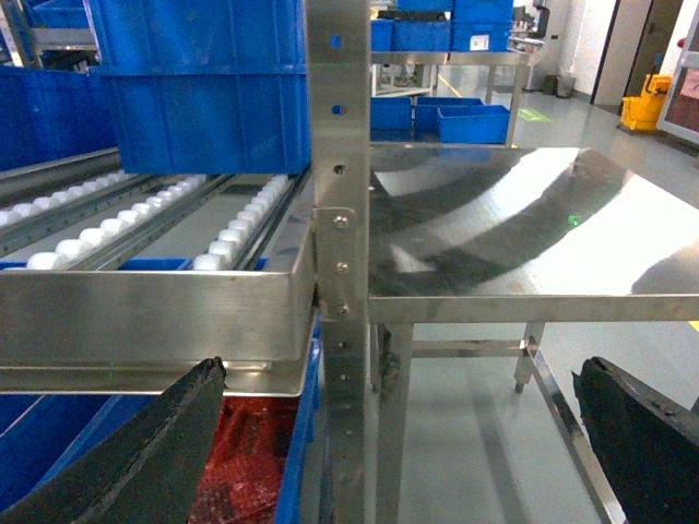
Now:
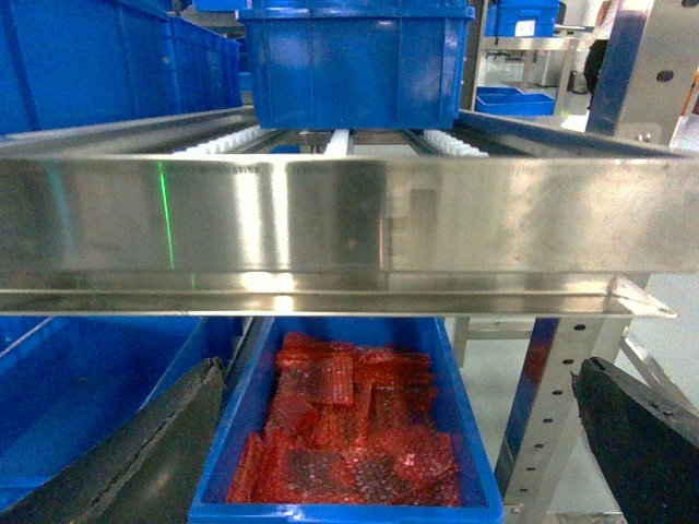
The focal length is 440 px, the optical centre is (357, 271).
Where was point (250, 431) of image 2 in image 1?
hidden
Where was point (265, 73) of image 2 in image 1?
[121, 126]
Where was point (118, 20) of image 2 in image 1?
out of view
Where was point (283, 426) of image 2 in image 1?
hidden
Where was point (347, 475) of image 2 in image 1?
hidden
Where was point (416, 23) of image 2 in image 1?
[252, 81]
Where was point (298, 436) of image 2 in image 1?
hidden
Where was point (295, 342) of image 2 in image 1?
hidden
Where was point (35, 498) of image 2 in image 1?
on the gripper
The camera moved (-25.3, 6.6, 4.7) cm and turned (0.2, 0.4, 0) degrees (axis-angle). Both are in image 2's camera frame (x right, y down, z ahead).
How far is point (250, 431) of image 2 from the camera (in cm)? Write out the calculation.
Match in image 1: hidden, so can't triangulate
Estimated depth ≈ 67.4 cm
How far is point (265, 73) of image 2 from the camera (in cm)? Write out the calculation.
Match in image 1: (121, 126)
Lens distortion: small
Corrected for the turn = (121, 126) rotated by (-0.2, -0.4, 0) degrees = (117, 127)
Disparity in x = 117 - 265 = -148 px
Pixels from centre = 117 - 357 = -240 px
Depth = (focal length × move right - pixels from centre × move ahead) / disparity = (440 × (-25.3) - (-240) × 4.7) / (-148) = (-11132 - (-1128)) / (-148) = -10004 / (-148) = 67.6 cm
